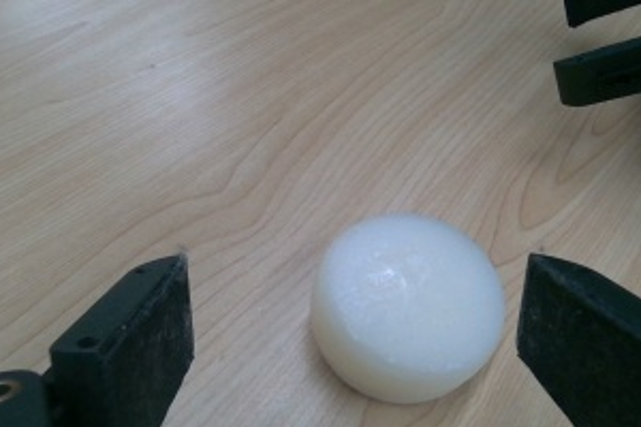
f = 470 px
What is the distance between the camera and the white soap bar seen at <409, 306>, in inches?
Roughly 5.8 in from the viewpoint.
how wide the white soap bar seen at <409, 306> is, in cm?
6.3 cm wide.
